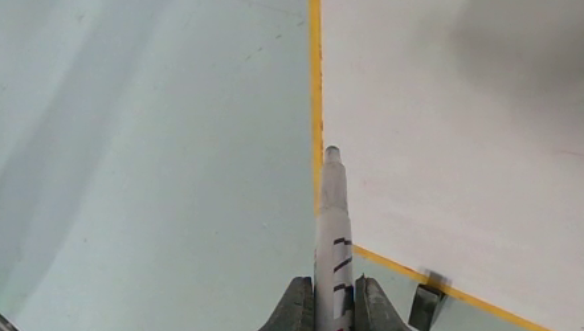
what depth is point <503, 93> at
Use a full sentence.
The camera sees point <503, 93> at a depth of 230 mm.
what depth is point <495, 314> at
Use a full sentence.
The camera sees point <495, 314> at a depth of 306 mm.
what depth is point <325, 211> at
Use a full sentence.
The camera sees point <325, 211> at a depth of 156 mm.
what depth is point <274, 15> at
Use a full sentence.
The camera sees point <274, 15> at a depth of 427 mm.
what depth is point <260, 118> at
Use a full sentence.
The camera sees point <260, 118> at a depth of 408 mm.
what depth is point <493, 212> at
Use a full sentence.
The camera sees point <493, 212> at a depth of 262 mm.
